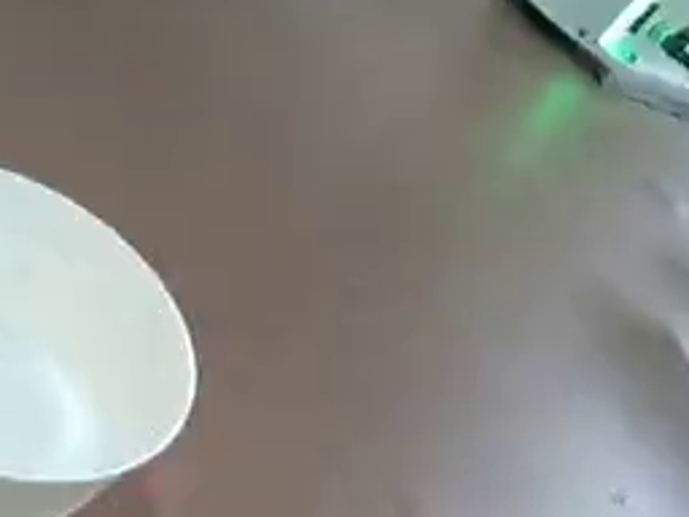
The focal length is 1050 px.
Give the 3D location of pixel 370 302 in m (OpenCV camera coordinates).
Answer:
(0.010, 0.020, 0.474)

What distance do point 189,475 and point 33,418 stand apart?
56 millimetres

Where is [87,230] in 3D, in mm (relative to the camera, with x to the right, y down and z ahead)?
(-79, -9, 318)

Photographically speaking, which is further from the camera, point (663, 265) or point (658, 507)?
point (663, 265)

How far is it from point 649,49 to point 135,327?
0.722m

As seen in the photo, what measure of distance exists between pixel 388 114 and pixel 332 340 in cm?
23.4

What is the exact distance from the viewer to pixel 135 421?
0.296m

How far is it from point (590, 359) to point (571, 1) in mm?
456

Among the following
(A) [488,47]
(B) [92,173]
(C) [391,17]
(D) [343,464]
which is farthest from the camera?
(A) [488,47]

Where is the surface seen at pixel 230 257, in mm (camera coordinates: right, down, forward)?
(-48, 0, 440)

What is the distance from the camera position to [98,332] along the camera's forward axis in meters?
0.318

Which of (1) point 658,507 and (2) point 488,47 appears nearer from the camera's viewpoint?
(1) point 658,507

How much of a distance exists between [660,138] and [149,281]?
662 millimetres

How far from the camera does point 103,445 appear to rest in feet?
0.990

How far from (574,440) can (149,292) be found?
24.6cm

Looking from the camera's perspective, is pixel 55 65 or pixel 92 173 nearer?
pixel 92 173

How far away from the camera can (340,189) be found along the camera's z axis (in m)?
0.539

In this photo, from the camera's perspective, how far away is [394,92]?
0.667 metres

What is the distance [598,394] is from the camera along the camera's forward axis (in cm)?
52.9

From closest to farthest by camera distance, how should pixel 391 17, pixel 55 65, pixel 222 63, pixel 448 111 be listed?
pixel 55 65 → pixel 222 63 → pixel 448 111 → pixel 391 17

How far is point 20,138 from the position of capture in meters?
0.419

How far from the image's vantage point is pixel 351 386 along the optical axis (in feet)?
1.381

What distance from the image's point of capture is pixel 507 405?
47.6 cm
